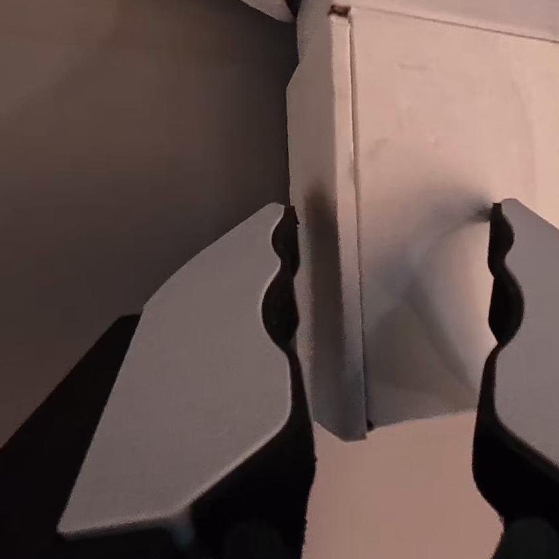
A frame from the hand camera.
How far away from the viewer does point (474, 408) sit?
A: 22.4 centimeters
B: 13.0 centimeters
B
What's the distance from my viewpoint to point (463, 146)?
A: 8.4 centimeters
B: 21.7 centimeters
C: 13.5 centimeters
C
Point (23, 207) or point (348, 221), farther from camera?
A: point (23, 207)
B: point (348, 221)
A
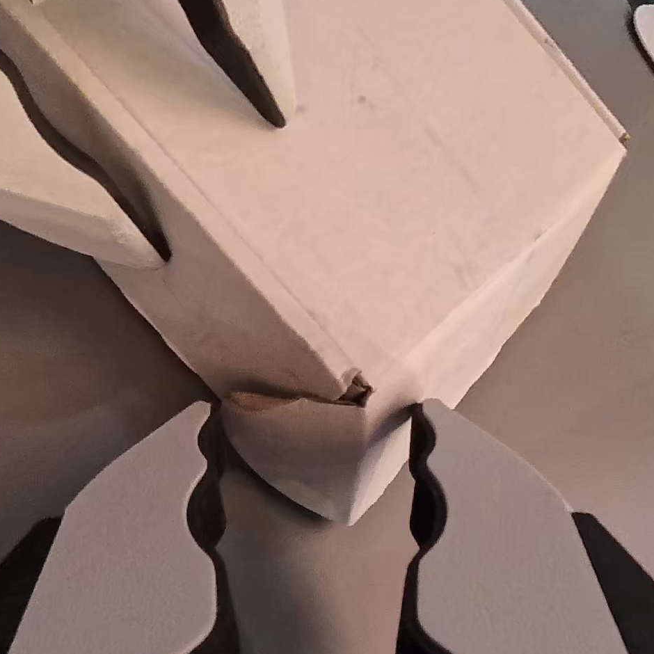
How far away from the viewer does point (37, 332) sit?
A: 31.6 centimeters
B: 14.6 centimeters
C: 6.8 centimeters
D: 68.1 centimeters
B
What's the distance from my viewpoint to point (264, 168)?
A: 25.2 centimeters
B: 13.2 centimeters
B
Point (386, 200) or point (434, 115), farther from camera?
A: point (434, 115)
B: point (386, 200)
A
